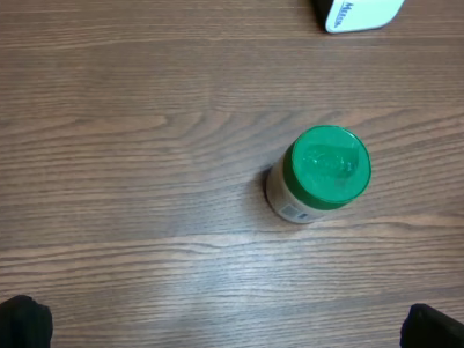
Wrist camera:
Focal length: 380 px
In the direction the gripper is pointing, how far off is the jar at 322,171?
The axial distance from the jaws to the jar at 322,171 is 19.2 centimeters.
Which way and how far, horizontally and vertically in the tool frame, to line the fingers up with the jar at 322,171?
The alignment correction needed for the jar at 322,171 in the end effector's frame is 7.5 centimeters right and 4.4 centimeters down.
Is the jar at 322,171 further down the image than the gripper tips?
No.
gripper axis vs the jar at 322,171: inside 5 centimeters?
No
